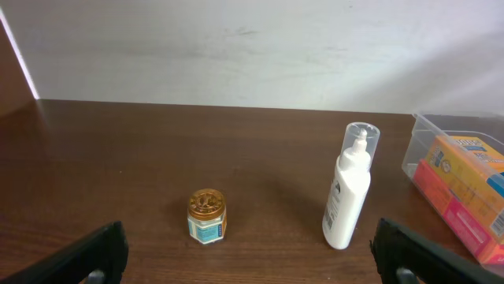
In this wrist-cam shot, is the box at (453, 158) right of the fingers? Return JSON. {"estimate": true}
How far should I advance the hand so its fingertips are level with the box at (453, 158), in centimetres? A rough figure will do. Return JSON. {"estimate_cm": 20}
